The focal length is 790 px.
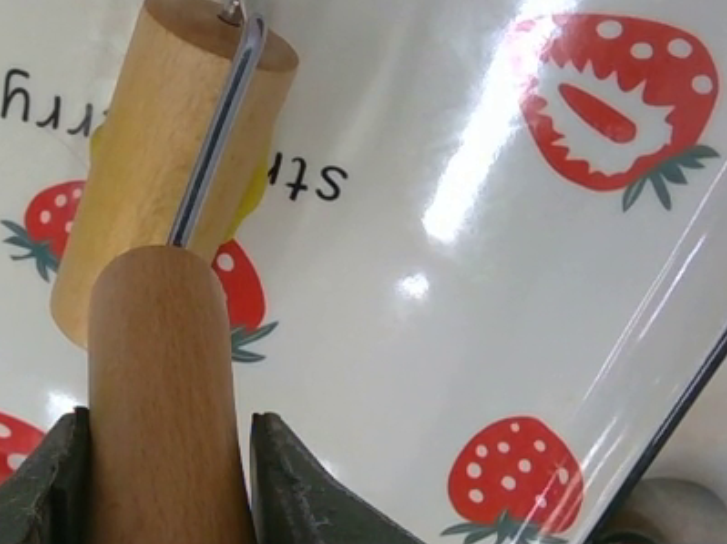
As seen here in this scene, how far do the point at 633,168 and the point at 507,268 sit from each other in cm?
4.4

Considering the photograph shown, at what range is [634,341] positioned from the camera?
0.897ft

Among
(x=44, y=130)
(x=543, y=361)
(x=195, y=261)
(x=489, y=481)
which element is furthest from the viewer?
(x=489, y=481)

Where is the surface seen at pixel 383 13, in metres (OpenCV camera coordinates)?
(0.004, -0.069, 0.220)

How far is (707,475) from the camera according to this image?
0.302m

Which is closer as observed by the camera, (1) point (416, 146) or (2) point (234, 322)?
(1) point (416, 146)

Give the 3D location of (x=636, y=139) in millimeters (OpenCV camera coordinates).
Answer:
(74, -36, 240)

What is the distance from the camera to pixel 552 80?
0.756 ft

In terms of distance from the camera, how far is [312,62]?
224mm

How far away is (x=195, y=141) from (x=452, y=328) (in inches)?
4.77

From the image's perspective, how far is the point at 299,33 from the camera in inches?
8.68

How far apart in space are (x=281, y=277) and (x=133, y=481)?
0.146 meters

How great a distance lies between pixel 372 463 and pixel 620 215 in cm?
11.9

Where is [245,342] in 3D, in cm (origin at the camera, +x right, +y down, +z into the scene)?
(-4.1, 2.4, 26.6)

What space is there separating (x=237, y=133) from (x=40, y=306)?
0.393 ft

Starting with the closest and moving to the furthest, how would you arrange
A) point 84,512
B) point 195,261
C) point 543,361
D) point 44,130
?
point 84,512, point 195,261, point 44,130, point 543,361

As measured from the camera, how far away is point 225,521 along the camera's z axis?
0.367 feet

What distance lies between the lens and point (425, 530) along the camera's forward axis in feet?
1.010

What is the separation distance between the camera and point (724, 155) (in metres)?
0.245

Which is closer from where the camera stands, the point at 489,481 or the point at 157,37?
the point at 157,37

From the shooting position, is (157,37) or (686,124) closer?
(157,37)

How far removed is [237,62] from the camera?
0.168 m
